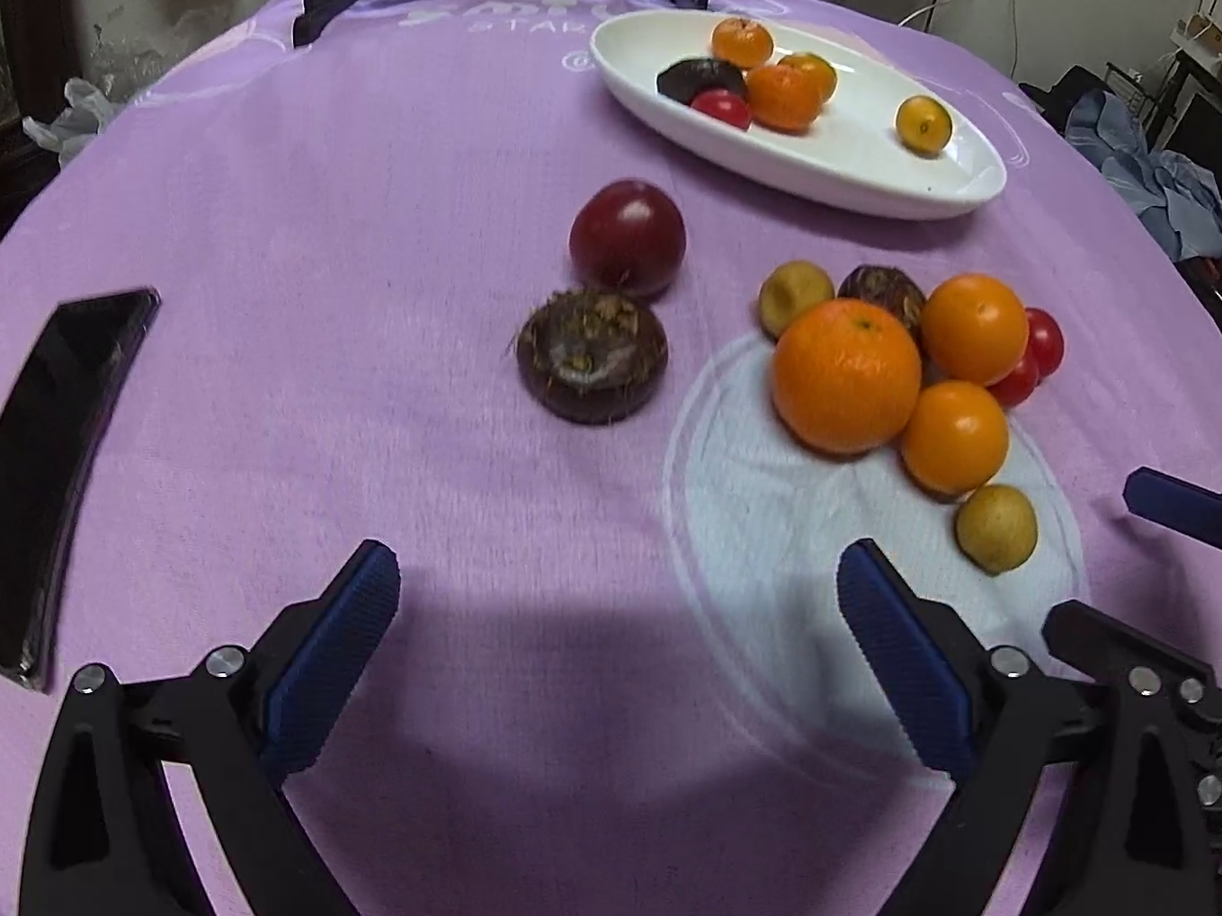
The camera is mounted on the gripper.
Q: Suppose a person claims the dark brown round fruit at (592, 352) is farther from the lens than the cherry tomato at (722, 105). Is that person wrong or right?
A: Wrong.
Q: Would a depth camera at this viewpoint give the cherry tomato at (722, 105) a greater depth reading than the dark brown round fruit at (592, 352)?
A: Yes.
